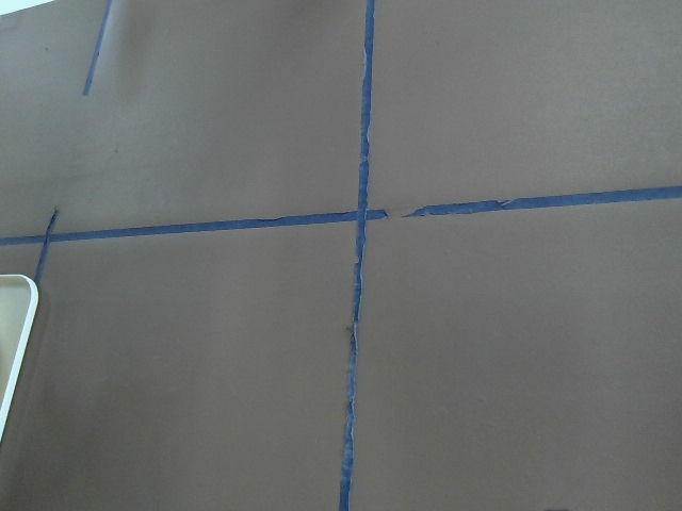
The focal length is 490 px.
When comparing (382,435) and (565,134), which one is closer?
(382,435)

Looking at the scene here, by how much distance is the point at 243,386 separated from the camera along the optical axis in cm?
45.6

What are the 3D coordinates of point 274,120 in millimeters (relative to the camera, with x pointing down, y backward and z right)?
(-147, -543, -75)

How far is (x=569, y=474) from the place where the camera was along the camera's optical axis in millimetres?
354

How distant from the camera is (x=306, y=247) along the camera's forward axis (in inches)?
18.94

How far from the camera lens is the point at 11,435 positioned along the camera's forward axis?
1.717ft

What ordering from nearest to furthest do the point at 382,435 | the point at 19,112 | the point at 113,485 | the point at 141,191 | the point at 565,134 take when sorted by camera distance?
the point at 382,435 → the point at 565,134 → the point at 113,485 → the point at 141,191 → the point at 19,112

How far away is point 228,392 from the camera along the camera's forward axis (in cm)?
45.9

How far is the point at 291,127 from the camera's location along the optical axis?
53.3cm

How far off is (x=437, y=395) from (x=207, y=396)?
0.708ft

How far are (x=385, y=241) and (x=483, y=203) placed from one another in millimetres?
93

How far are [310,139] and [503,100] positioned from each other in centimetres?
19.5

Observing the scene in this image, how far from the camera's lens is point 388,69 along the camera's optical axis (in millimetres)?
516

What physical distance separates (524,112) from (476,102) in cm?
4.6

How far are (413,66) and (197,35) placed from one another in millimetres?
297

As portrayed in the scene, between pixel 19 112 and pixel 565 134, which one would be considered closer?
pixel 565 134

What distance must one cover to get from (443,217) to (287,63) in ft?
0.88

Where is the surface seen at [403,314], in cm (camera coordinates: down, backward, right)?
(5.3, -42.9, 5.3)

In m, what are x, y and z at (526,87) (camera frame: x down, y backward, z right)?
(-0.155, -0.459, 0.172)

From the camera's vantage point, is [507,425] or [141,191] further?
[141,191]

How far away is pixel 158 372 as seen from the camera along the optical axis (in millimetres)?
491

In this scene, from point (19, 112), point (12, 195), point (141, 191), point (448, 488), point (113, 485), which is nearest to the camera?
point (448, 488)

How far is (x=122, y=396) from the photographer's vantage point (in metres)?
0.49
